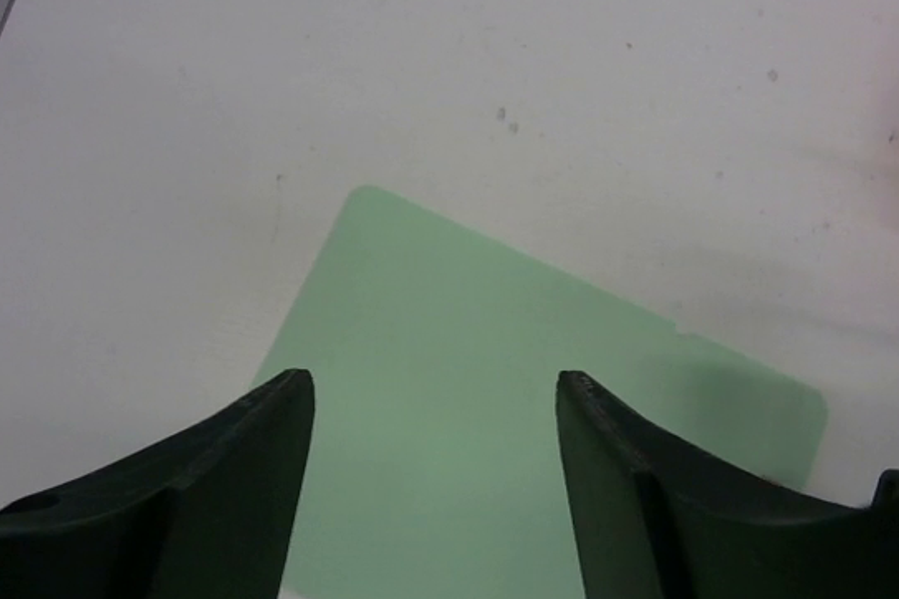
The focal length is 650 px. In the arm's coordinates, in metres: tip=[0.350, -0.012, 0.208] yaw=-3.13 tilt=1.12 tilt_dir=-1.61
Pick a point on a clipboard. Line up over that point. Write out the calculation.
Clipboard: at (537, 452)
Where the gripper would land: (404, 431)
Offset right in the image ≈ 0.074 m
Offset up in the image ≈ -0.012 m
Image right, in the arm's axes = (cos(yaw), sin(yaw)) = (cos(-3.13), sin(-3.13)) = (-1.000, -0.012)
Image up, in the arm's axes = (-sin(yaw), cos(yaw)) = (0.012, -1.000)
Move = offset right × image right + offset up × image up = 0.074 × (-1.000, -0.012) + (-0.012) × (0.012, -1.000) = (-0.074, 0.011) m
New position = tip + move = (0.350, -0.012) + (-0.074, 0.011) = (0.276, -0.001) m
Length of the move = √((-0.074)² + 0.011²) = 0.075 m
Lined up before the move (within 0.02 m)? 0.075 ≥ 0.02, so no
